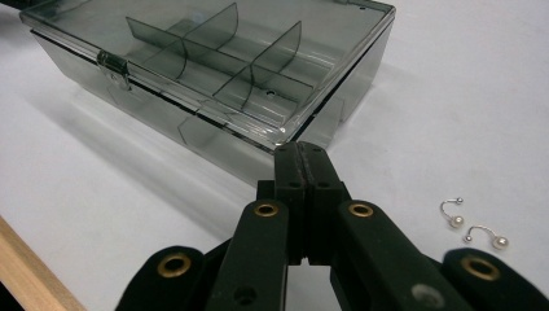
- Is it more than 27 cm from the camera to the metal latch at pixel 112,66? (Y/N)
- N.
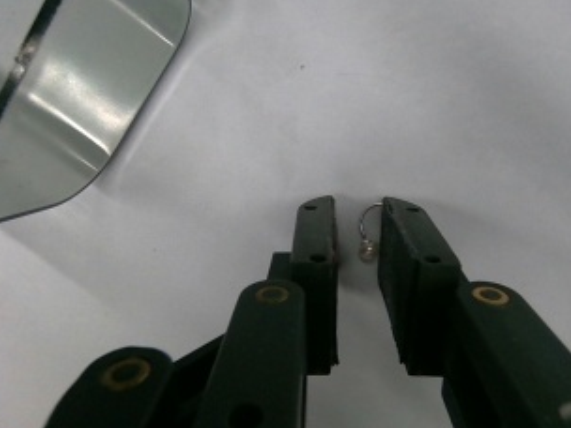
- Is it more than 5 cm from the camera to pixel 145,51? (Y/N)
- Y.
